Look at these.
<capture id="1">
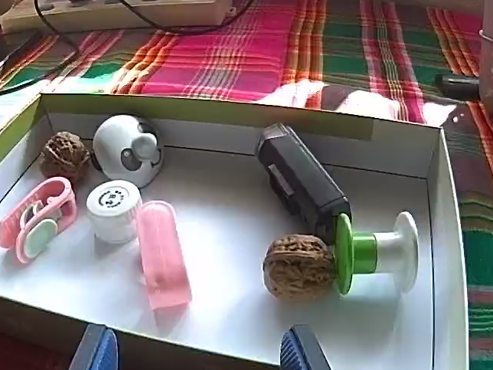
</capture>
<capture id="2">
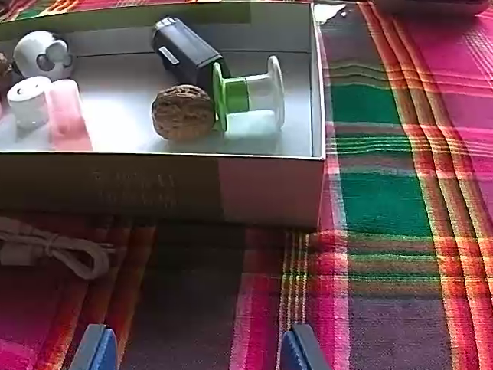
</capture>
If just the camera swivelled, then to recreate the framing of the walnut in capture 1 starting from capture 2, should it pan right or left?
left
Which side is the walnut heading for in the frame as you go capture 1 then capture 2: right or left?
left
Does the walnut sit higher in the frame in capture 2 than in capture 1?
yes
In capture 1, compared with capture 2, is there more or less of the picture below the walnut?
less
